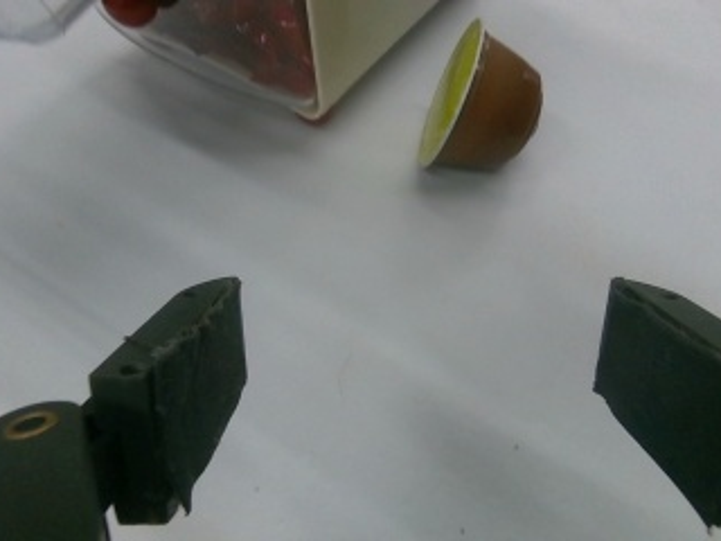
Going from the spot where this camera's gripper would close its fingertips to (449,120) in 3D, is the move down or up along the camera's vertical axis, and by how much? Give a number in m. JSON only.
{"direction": "up", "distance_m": 0.056}

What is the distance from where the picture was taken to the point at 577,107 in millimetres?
211

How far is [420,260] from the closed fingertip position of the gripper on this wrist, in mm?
64

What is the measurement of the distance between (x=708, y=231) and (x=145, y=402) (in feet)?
0.646

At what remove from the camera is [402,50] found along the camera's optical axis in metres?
0.232

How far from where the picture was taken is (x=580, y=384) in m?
0.151

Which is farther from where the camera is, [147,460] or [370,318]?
[370,318]

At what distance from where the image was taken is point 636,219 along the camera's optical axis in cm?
18.1

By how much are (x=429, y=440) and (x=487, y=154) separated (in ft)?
0.323

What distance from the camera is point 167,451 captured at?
67 millimetres

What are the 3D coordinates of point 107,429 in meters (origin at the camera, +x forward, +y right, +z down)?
(0.065, -0.033, 0.021)

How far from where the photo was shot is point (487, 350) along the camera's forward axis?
158 mm

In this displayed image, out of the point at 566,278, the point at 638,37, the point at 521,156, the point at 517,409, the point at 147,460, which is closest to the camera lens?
the point at 147,460

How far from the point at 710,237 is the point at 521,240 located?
7.0 centimetres

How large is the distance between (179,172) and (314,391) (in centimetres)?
10.7

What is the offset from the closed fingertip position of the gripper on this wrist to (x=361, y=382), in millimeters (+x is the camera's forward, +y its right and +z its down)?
(42, -12, 29)

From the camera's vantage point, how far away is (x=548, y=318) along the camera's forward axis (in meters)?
0.162

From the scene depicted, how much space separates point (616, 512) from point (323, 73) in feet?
0.542

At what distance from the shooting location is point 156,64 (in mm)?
232

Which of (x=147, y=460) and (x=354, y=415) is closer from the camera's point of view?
(x=147, y=460)

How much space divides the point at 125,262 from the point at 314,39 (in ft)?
0.335

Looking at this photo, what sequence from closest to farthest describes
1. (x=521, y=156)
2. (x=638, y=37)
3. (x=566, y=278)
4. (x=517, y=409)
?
(x=517, y=409) → (x=566, y=278) → (x=521, y=156) → (x=638, y=37)

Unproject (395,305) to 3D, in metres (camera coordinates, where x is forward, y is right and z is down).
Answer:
(0.167, 0.012, 0.012)

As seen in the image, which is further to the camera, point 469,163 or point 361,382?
point 469,163

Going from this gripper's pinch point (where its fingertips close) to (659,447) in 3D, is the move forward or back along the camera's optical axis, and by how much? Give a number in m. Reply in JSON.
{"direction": "back", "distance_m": 0.035}

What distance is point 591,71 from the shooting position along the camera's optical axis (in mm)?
222

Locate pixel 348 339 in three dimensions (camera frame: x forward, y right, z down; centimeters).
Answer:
(16.1, -0.4, 2.3)
